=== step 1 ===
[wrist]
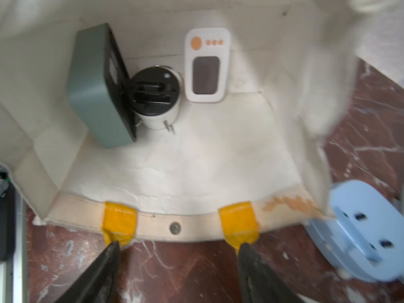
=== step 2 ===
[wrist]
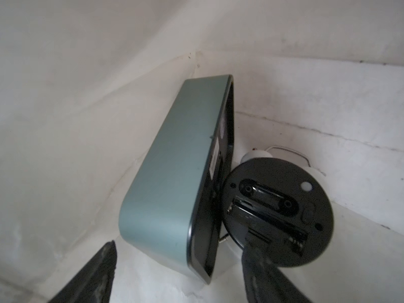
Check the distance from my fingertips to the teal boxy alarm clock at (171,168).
0.044 m

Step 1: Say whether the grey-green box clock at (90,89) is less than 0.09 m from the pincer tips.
no

